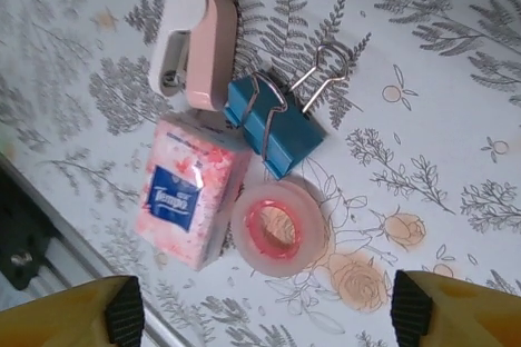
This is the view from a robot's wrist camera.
- Does shifting the gripper leftward increase its distance from the pink tape roll at column 281, row 227? (Y/N)
- Y
- Can you tell me if the pink tape roll at column 281, row 227 is right or left of the blue square at column 186, row 196 in this shot?
- right
